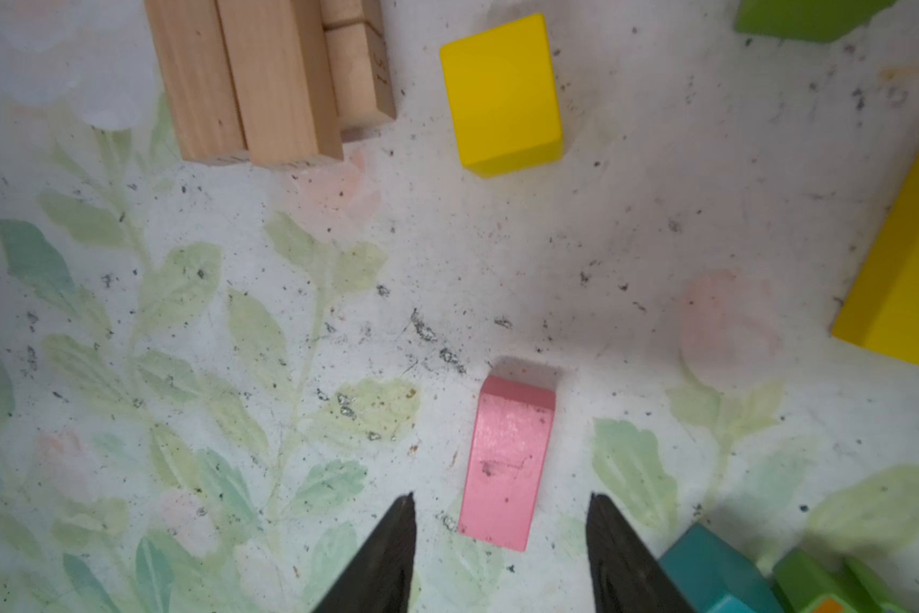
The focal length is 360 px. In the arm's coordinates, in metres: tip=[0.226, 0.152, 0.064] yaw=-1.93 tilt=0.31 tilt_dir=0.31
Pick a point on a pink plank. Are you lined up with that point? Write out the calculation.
Pink plank: pixel (505, 462)
Spot straight below the gripper: (518, 429)
Error right in the image ≈ -0.005 m
Error up in the image ≈ -0.013 m
Image right, in the arm's axes = (cos(yaw), sin(yaw)) = (cos(-1.93), sin(-1.93)) = (-0.352, -0.936)
Image up, in the arm's axes = (-sin(yaw), cos(yaw)) = (0.936, -0.352)
Move = error right × image right + error up × image up = -0.005 × (-0.352, -0.936) + (-0.013) × (0.936, -0.352) = (-0.010, 0.009) m
Goal = tip + move = (0.226, 0.152) + (-0.010, 0.009) = (0.216, 0.161) m
Distance to move = √((-0.010)² + 0.009²) = 0.013 m
Lined up (within 0.02 m)? 0.013 < 0.02, so yes
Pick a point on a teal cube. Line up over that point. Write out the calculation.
Teal cube: pixel (708, 572)
Spot straight below the gripper: (518, 429)
Error right in the image ≈ 0.069 m
Error up in the image ≈ -0.042 m
Image right, in the arm's axes = (cos(yaw), sin(yaw)) = (cos(-1.93), sin(-1.93)) = (-0.352, -0.936)
Image up, in the arm's axes = (-sin(yaw), cos(yaw)) = (0.936, -0.352)
Move = error right × image right + error up × image up = 0.069 × (-0.352, -0.936) + (-0.042) × (0.936, -0.352) = (-0.064, -0.050) m
Goal = tip + move = (0.226, 0.152) + (-0.064, -0.050) = (0.162, 0.102) m
Distance to move = √((-0.064)² + (-0.050)²) = 0.081 m
Lined up before moving (within 0.02 m)? 0.081 ≥ 0.02, so no
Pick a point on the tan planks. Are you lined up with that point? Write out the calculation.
Tan planks: pixel (246, 64)
Spot straight below the gripper: (518, 429)
Error right in the image ≈ -0.082 m
Error up in the image ≈ 0.114 m
Image right, in the arm's axes = (cos(yaw), sin(yaw)) = (cos(-1.93), sin(-1.93)) = (-0.352, -0.936)
Image up, in the arm's axes = (-sin(yaw), cos(yaw)) = (0.936, -0.352)
Move = error right × image right + error up × image up = -0.082 × (-0.352, -0.936) + 0.114 × (0.936, -0.352) = (0.136, 0.037) m
Goal = tip + move = (0.226, 0.152) + (0.136, 0.037) = (0.362, 0.189) m
Distance to move = √(0.136² + 0.037²) = 0.141 m
Lined up (within 0.02 m)? 0.141 ≥ 0.02, so no
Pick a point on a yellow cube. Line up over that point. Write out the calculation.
Yellow cube: pixel (503, 92)
Spot straight below the gripper: (518, 429)
Error right in the image ≈ -0.003 m
Error up in the image ≈ 0.102 m
Image right, in the arm's axes = (cos(yaw), sin(yaw)) = (cos(-1.93), sin(-1.93)) = (-0.352, -0.936)
Image up, in the arm's axes = (-sin(yaw), cos(yaw)) = (0.936, -0.352)
Move = error right × image right + error up × image up = -0.003 × (-0.352, -0.936) + 0.102 × (0.936, -0.352) = (0.097, -0.033) m
Goal = tip + move = (0.226, 0.152) + (0.097, -0.033) = (0.323, 0.119) m
Distance to move = √(0.097² + (-0.033)²) = 0.102 m
Lined up before moving (within 0.02 m)? 0.102 ≥ 0.02, so no
